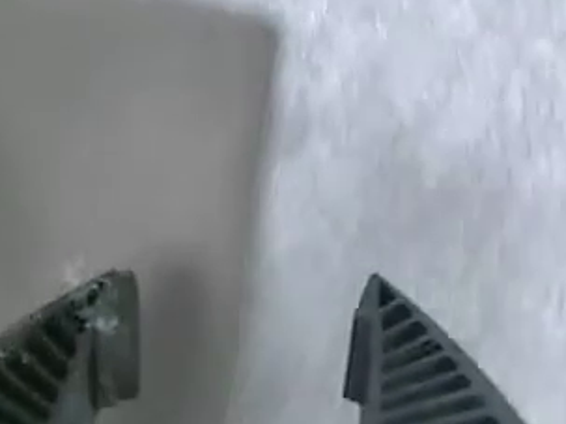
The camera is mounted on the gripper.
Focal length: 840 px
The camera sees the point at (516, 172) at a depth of 8.4 inches.
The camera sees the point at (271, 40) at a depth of 7.2 inches.
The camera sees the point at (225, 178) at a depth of 7.1 inches.
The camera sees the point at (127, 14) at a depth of 6.6 inches.
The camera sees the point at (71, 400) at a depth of 4.2 inches.
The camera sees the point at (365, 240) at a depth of 7.7 inches.
